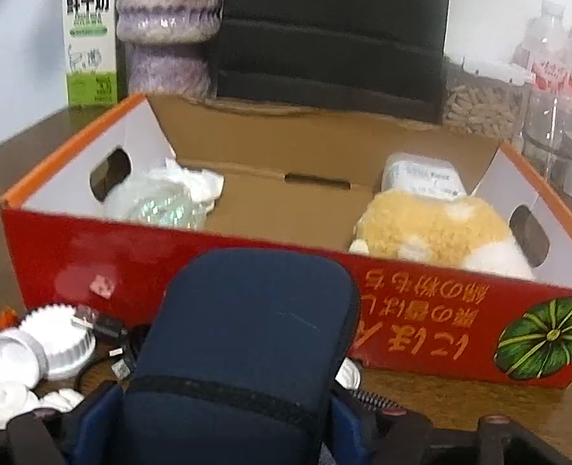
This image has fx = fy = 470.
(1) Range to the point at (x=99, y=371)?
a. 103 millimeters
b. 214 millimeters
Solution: b
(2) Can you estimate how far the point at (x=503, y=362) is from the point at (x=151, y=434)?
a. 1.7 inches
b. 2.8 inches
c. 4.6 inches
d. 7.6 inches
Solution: d
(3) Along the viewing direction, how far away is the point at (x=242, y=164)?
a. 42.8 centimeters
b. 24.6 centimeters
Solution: a
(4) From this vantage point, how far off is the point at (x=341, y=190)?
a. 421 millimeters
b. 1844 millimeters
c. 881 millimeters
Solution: a
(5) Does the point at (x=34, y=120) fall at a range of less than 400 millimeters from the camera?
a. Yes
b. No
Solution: b
